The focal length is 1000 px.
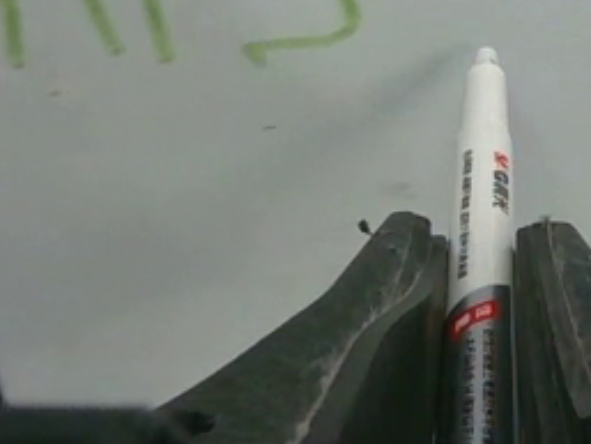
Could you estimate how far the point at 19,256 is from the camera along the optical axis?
0.771 feet

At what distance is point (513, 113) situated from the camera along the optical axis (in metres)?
0.209

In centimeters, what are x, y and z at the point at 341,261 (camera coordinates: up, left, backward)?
(-0.9, -1.1, -23.9)

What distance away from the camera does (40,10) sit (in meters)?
0.194

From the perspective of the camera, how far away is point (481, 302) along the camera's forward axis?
134 millimetres

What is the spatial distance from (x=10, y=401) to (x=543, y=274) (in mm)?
185

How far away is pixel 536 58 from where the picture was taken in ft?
0.655

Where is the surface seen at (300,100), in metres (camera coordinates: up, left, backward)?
(0.025, -0.001, -0.208)

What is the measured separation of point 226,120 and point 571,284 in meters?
0.117

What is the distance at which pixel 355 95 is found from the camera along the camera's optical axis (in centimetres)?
20.7

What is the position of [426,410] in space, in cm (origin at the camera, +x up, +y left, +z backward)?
(-2.0, -1.4, -10.7)

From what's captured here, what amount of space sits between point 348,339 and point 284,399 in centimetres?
1.5

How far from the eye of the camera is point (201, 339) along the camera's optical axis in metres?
0.257

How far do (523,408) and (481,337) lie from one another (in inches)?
0.53

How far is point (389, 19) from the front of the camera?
0.639 feet

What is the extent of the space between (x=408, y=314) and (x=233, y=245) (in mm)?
136

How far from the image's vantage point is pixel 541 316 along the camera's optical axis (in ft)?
0.324

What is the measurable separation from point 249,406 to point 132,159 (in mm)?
144
